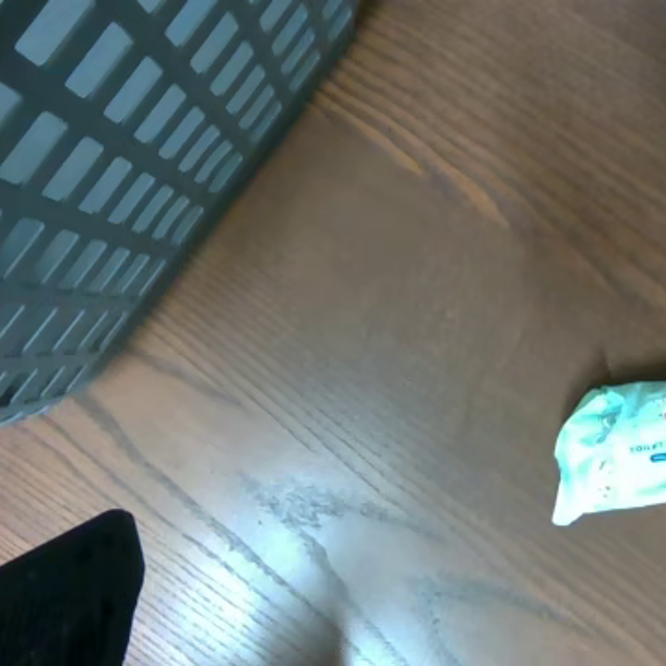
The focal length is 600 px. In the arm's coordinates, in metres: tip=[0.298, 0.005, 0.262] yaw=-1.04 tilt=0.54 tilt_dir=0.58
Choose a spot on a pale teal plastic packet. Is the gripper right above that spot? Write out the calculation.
Pale teal plastic packet: pixel (663, 441)
Where the gripper would land: (432, 428)
Error right in the picture ≈ 0.131 m
Error up in the picture ≈ -0.005 m
Picture right, in the arm's axes = (cos(yaw), sin(yaw)) = (cos(-1.04), sin(-1.04)) = (0.506, -0.862)
Picture up, in the arm's axes = (-sin(yaw), cos(yaw)) = (0.862, 0.506)
Move = error right · picture right + error up · picture up = 0.131 · (0.506, -0.862) + (-0.005) · (0.862, 0.506) = (0.062, -0.115) m
Target = tip + move = (0.298, 0.005) + (0.062, -0.115) = (0.360, -0.110) m
Distance to move = √(0.062² + (-0.115)²) = 0.131 m
Lined up (within 0.02 m)? 0.131 ≥ 0.02, so no
